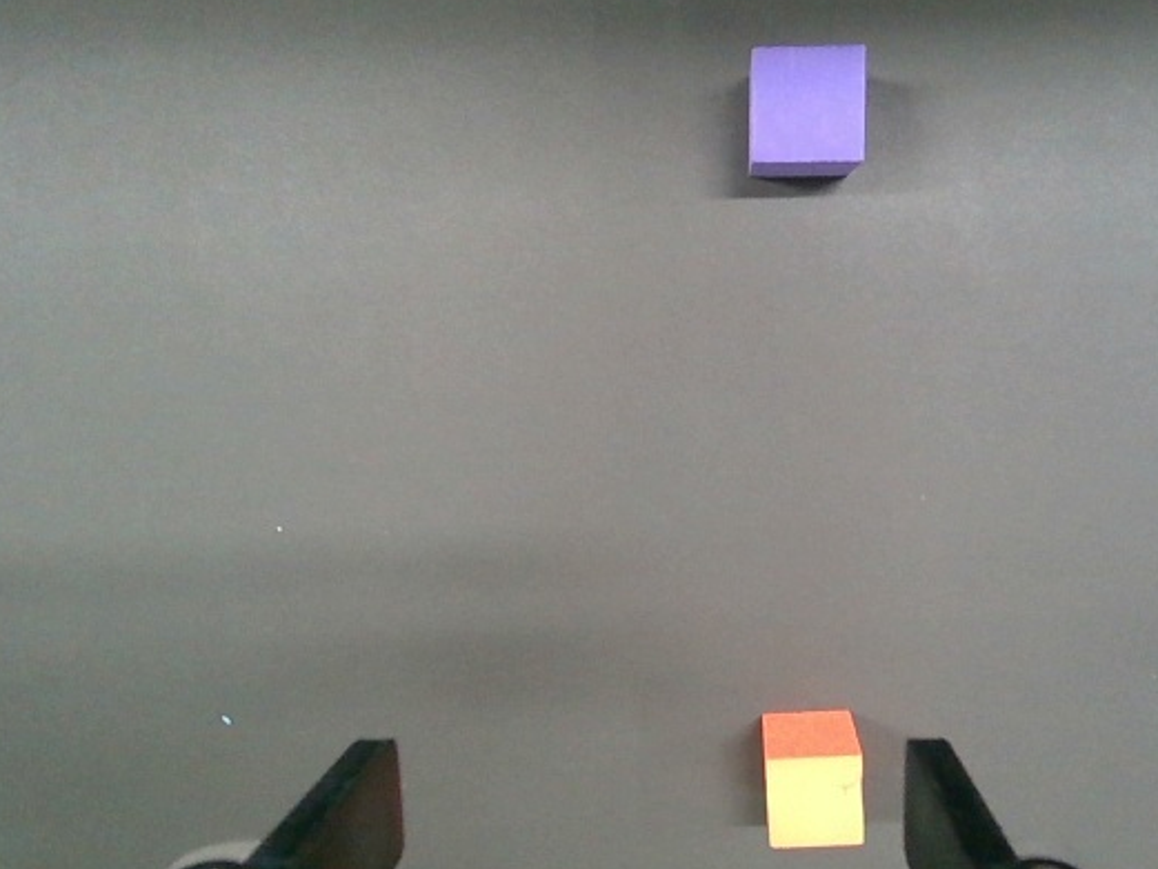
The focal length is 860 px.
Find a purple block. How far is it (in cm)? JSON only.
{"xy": [807, 90], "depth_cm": 46.0}
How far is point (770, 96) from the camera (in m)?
0.462
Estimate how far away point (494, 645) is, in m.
0.591
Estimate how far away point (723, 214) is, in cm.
53.1
